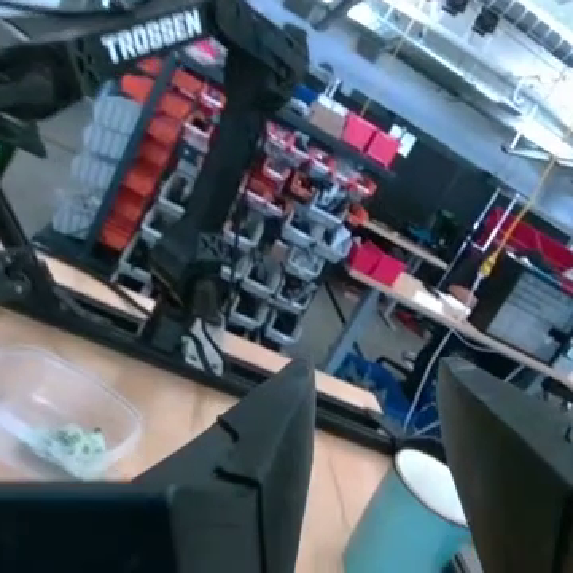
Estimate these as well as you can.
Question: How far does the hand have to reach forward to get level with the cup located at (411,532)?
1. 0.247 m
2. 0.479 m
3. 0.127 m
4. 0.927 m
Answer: 1

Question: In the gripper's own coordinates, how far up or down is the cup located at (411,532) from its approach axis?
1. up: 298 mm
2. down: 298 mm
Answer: 2

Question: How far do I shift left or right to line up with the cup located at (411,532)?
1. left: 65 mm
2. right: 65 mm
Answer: 2

